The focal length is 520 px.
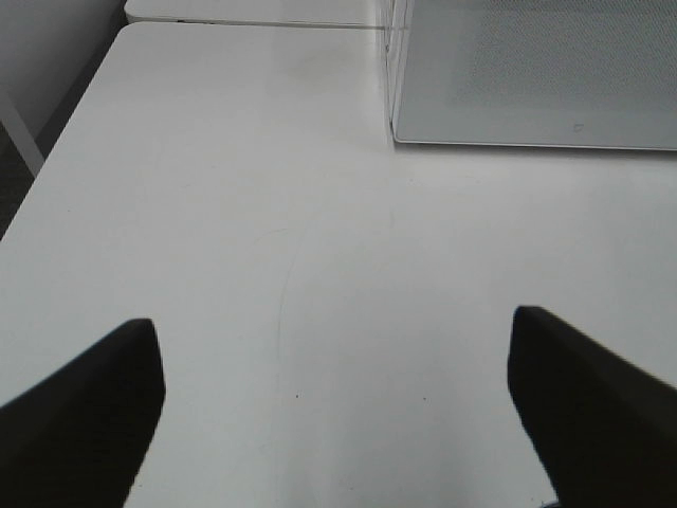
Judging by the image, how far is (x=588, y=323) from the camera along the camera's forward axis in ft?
1.365

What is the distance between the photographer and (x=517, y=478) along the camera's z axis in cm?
34.0

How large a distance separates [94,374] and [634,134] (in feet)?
1.846

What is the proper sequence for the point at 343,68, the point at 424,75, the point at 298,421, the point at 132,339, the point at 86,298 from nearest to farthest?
the point at 132,339 → the point at 298,421 → the point at 86,298 → the point at 424,75 → the point at 343,68

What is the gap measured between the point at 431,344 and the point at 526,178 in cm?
22.0

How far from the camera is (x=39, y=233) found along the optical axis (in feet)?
1.543

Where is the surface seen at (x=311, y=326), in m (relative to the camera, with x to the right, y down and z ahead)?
(-0.020, 0.075, 0.411)

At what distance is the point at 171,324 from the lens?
0.411 metres

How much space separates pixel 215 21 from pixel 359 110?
0.907 feet

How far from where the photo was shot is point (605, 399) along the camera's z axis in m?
0.084

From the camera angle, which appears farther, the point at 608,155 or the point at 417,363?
the point at 608,155

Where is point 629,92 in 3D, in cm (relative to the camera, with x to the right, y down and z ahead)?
(27.2, -12.8, 48.9)

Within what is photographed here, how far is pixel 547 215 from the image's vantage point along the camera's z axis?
0.491 m

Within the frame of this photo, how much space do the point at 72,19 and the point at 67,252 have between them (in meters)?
0.409

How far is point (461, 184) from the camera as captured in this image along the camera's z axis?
1.698 ft

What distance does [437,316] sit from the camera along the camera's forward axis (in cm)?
41.8

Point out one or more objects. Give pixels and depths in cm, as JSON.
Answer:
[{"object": "table", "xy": [264, 211], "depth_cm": 49.1}]

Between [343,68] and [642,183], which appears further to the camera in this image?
[343,68]
